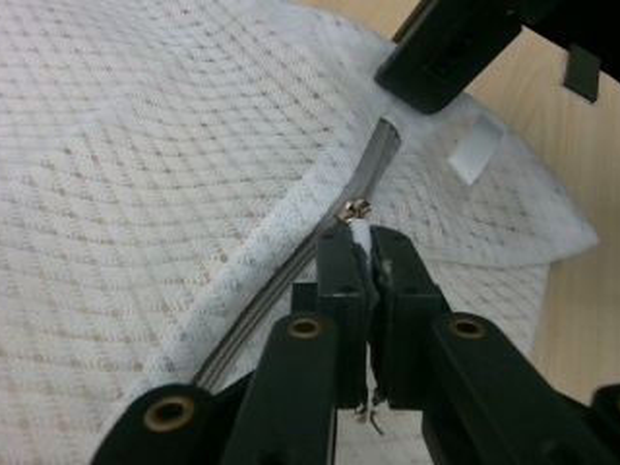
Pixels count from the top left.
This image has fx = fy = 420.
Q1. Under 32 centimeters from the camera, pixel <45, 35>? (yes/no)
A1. Yes

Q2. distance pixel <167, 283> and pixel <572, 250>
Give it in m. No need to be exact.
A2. ~0.14 meters

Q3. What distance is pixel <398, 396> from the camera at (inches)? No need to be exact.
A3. ~3 inches

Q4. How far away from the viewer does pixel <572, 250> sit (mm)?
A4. ~150 millimeters

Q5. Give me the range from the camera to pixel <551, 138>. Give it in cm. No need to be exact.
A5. ~21 centimeters

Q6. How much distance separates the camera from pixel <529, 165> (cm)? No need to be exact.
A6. ~15 centimeters

